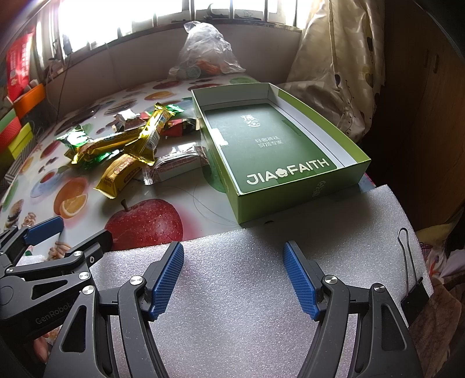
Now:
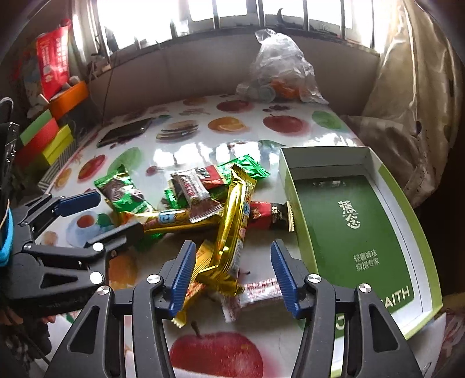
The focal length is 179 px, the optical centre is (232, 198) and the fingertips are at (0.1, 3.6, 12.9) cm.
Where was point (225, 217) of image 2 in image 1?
[147, 124]
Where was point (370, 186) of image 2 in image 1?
[273, 108]
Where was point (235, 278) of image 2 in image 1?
[151, 150]
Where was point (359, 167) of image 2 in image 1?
[263, 99]
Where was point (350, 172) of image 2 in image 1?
[254, 102]
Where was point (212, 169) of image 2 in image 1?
[143, 113]
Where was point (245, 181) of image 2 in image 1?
[164, 109]
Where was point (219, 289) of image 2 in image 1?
[141, 159]
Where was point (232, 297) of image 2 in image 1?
[151, 167]
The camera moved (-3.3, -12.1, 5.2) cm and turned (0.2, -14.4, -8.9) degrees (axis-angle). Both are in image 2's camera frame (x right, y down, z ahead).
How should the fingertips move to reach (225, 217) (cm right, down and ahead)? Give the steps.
Same point in image 1: (147, 124)
Lens distortion: too large to triangulate
Depth by eye ≈ 15.8 cm
Right of the camera = (x - centre x) * depth / focal length = (225 - 232) * 15.8 / 179 = -0.6 cm
Down from the camera = (y - centre y) * depth / focal length = (217 - 198) * 15.8 / 179 = 1.7 cm
From the fingertips = (right, down, depth) - fingertips = (-0.6, 1.7, 15.8) - (0.1, 3.6, 12.9) = (-0.7, -1.9, 2.9) cm
Between the fingers? no
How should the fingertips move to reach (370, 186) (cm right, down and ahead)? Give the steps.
Same point in image 1: (273, 108)
Lens distortion: too large to triangulate
Depth by eye ≈ 19.7 cm
Right of the camera ≈ 19.6 cm
Down from the camera ≈ -1.6 cm
From the fingertips = (right, down, depth) - fingertips = (19.6, -1.6, 19.7) - (0.1, 3.6, 12.9) = (19.5, -5.2, 6.8) cm
Between the fingers? no
